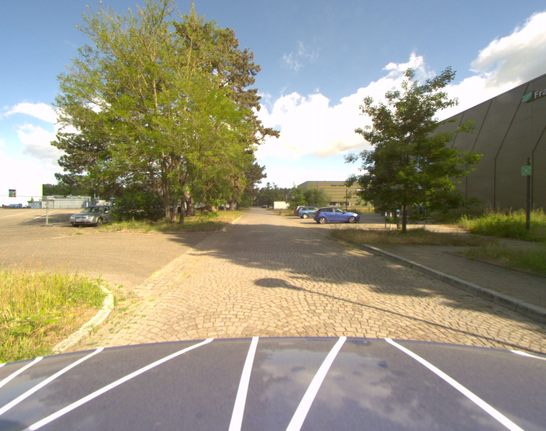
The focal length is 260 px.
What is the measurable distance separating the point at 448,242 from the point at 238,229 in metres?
12.0

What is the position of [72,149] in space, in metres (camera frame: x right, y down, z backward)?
(-16.25, -5.37, -19.74)

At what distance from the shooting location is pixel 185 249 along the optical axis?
31.8 feet

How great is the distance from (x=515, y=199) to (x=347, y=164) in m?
16.4

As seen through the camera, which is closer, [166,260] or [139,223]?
[166,260]

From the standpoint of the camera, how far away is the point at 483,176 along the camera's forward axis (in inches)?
897

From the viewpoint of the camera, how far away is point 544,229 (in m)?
13.1

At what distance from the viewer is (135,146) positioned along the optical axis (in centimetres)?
1344

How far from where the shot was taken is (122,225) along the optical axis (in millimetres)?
14580

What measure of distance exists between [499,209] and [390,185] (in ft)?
54.1

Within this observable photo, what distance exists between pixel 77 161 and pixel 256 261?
757 inches

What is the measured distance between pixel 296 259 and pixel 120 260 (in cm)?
528

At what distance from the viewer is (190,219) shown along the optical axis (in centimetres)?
2159

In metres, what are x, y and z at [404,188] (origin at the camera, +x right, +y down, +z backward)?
(5.11, -1.09, -10.55)

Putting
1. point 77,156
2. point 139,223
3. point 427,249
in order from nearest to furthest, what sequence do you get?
point 427,249 → point 139,223 → point 77,156

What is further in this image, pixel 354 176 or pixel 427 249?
pixel 354 176

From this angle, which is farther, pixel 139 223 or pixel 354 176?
pixel 139 223

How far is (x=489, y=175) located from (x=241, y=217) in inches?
990

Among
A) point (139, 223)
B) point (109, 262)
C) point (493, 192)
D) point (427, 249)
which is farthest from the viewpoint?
point (493, 192)

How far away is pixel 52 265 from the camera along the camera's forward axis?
266 inches

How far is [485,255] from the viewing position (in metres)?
7.62

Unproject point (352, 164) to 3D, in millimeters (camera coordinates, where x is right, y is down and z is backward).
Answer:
(3640, -2378, -12185)

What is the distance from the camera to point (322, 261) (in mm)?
7873
